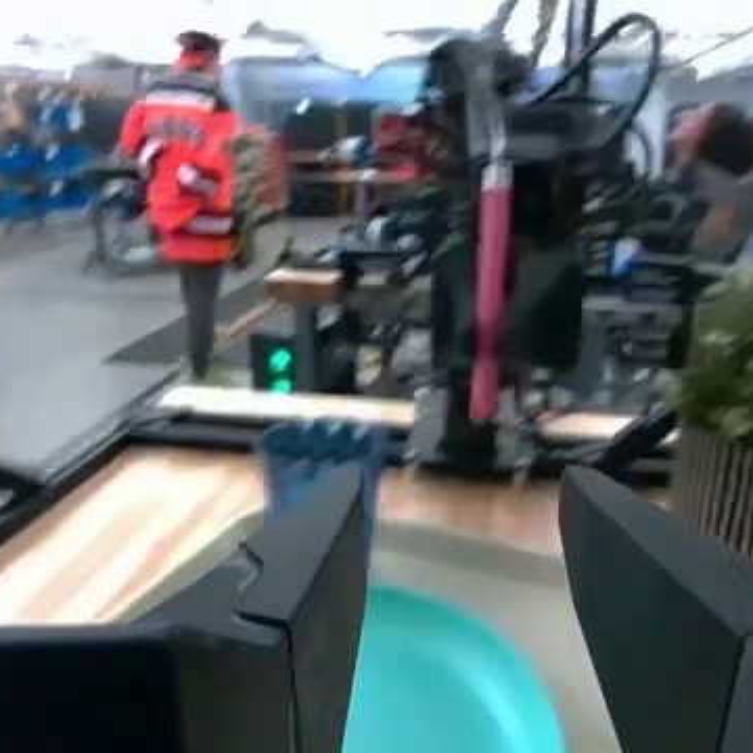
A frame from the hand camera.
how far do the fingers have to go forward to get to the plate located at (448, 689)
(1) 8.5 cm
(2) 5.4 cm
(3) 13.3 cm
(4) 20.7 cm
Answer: 4
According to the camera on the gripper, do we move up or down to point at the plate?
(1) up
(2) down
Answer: 2
